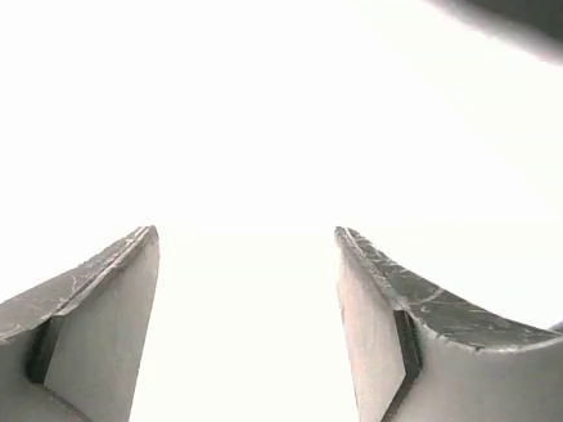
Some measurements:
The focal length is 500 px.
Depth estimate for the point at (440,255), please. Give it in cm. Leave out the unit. 24.5
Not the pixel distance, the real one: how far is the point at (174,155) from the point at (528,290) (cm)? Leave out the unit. 18.5
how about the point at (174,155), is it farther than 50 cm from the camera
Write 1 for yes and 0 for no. 0
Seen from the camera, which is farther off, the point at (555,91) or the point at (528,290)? point at (528,290)
